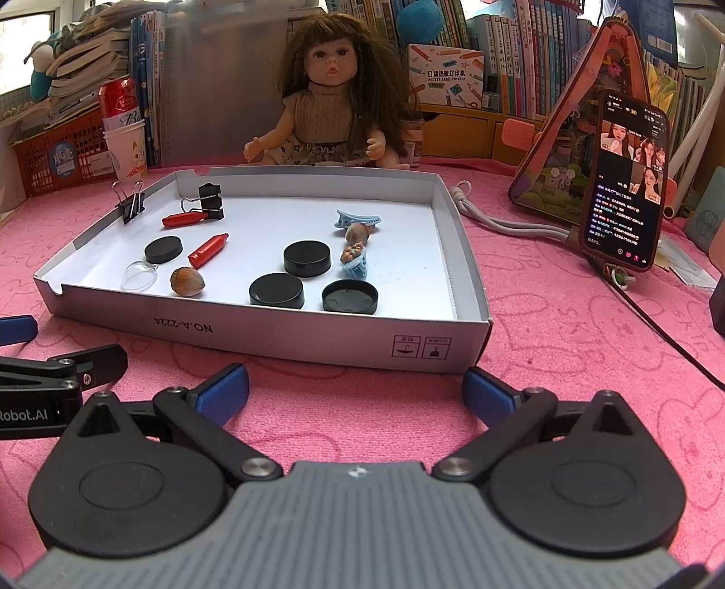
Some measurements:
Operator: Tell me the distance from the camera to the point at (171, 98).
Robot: Roughly 44.4 centimetres
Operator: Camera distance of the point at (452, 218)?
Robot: Roughly 25.3 centimetres
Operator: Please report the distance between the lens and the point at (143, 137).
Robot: Roughly 44.3 centimetres
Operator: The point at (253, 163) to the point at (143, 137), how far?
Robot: Roughly 25.0 centimetres
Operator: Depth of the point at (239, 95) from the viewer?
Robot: Roughly 45.7 centimetres
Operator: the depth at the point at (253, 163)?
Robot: Roughly 39.6 centimetres
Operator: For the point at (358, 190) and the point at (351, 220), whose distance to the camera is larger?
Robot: The point at (358, 190)
